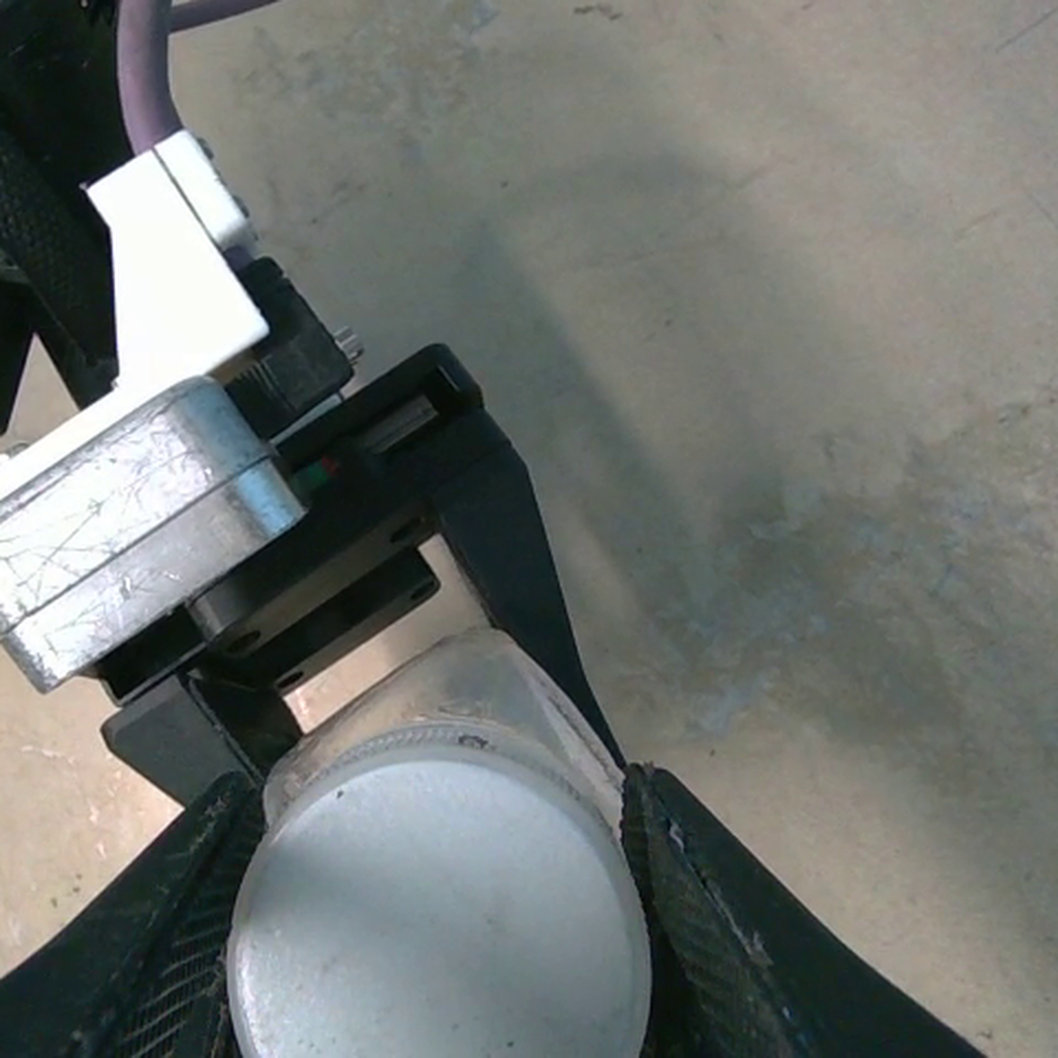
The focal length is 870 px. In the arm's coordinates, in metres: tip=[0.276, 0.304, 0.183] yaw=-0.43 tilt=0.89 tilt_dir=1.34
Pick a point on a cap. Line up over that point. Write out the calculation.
Cap: at (433, 907)
Where the gripper would land: (445, 818)
Offset right in the image ≈ 0.003 m
Offset up in the image ≈ -0.009 m
Image right, in the arm's axes = (cos(yaw), sin(yaw)) = (cos(-0.43), sin(-0.43)) = (0.909, -0.417)
Image up, in the arm's axes = (-sin(yaw), cos(yaw)) = (0.417, 0.909)
Move = offset right × image right + offset up × image up = 0.003 × (0.909, -0.417) + (-0.009) × (0.417, 0.909) = (-0.001, -0.009) m
Goal = tip + move = (0.276, 0.304) + (-0.001, -0.009) = (0.275, 0.295) m
Distance to move = √((-0.001)² + (-0.009)²) = 0.009 m
Lined up already (within 0.02 m)? 0.009 < 0.02, so yes
